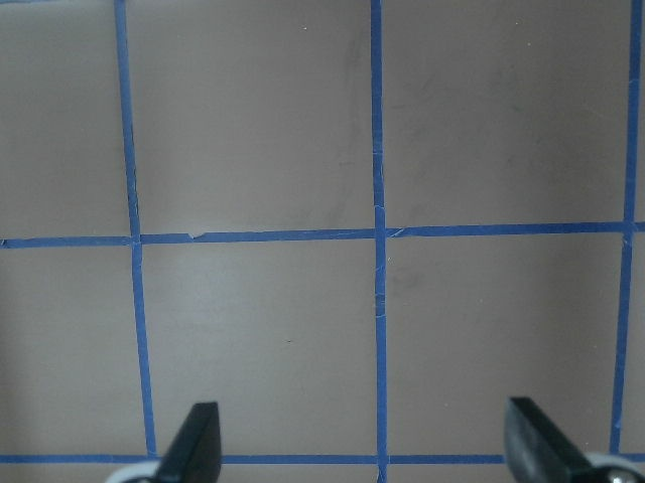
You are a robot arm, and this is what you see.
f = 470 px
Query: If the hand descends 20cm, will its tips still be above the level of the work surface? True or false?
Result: True.
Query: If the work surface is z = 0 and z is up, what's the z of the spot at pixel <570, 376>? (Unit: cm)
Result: 0.0cm.
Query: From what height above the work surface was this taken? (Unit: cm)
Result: 45.7cm.
